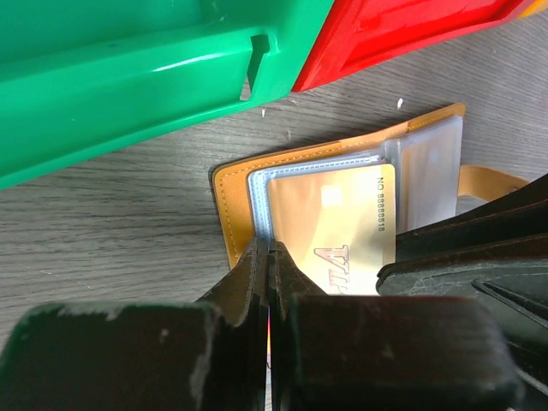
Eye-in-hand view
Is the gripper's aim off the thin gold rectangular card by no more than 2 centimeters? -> no
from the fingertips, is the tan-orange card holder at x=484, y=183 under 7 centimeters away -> no
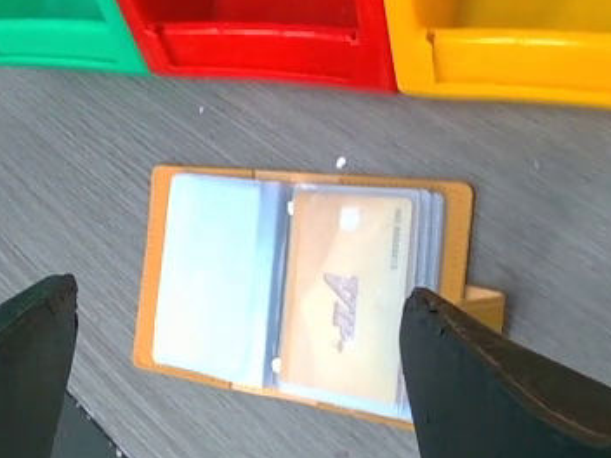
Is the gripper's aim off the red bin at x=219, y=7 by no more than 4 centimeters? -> no
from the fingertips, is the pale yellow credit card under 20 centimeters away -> yes
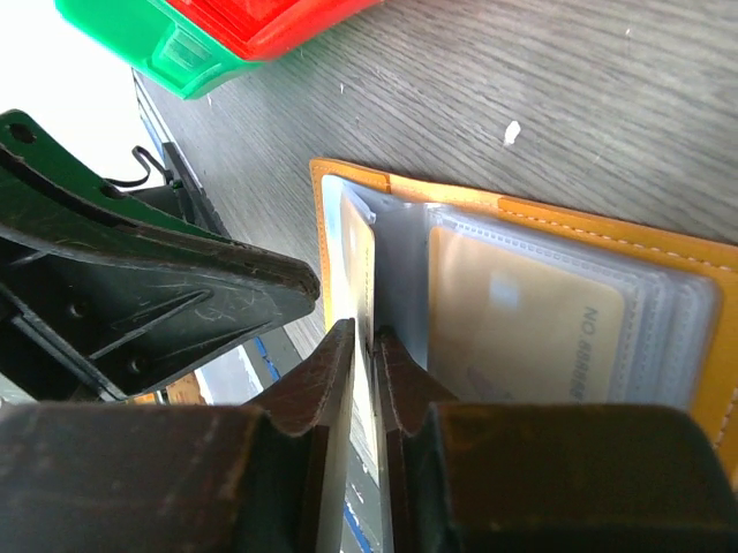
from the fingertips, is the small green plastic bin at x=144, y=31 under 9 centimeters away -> no
